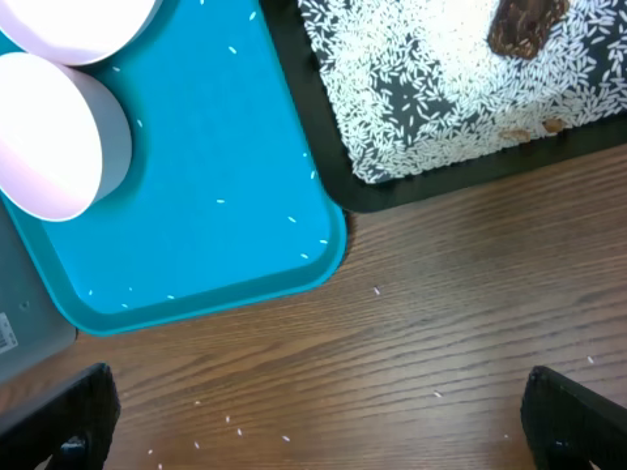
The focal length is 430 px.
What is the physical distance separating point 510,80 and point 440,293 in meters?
0.143

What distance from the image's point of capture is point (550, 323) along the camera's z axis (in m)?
0.278

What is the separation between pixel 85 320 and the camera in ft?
1.316

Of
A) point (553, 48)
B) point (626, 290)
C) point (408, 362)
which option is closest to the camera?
point (553, 48)

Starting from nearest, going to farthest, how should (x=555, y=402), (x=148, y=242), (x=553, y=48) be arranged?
(x=555, y=402), (x=553, y=48), (x=148, y=242)

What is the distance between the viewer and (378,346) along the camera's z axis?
12.80 inches

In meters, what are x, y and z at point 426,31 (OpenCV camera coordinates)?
(0.066, -0.118, 0.244)

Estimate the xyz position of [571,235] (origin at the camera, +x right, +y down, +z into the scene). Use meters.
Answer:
(0.159, 0.000, 0.258)

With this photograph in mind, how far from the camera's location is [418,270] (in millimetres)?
296

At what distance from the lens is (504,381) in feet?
0.989

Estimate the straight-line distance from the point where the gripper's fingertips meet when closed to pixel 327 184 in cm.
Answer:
19.0

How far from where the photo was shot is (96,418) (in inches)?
3.43

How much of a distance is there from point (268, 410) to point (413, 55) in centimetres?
31.2

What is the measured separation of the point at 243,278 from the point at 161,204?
9.0cm

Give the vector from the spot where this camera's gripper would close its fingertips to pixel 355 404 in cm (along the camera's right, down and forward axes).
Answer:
(3.4, 10.5, 25.3)

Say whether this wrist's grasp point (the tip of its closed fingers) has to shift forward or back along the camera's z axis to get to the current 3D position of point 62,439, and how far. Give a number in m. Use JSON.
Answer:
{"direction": "back", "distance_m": 0.019}

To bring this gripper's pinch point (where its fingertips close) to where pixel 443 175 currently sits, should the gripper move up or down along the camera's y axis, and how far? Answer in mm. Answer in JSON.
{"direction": "up", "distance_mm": 71}

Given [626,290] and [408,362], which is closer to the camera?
[626,290]

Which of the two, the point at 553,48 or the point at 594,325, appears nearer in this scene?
the point at 553,48

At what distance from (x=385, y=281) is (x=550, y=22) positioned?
0.605 ft

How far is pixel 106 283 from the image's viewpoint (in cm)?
39.1

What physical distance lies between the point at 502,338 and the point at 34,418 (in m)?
0.287

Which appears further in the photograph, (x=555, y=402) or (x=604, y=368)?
(x=604, y=368)

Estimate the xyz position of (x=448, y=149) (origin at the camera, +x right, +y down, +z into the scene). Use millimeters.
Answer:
(84, -53, 262)

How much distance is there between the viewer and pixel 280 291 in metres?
0.316

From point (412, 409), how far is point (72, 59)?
1.210 ft

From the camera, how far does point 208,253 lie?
34.4 cm
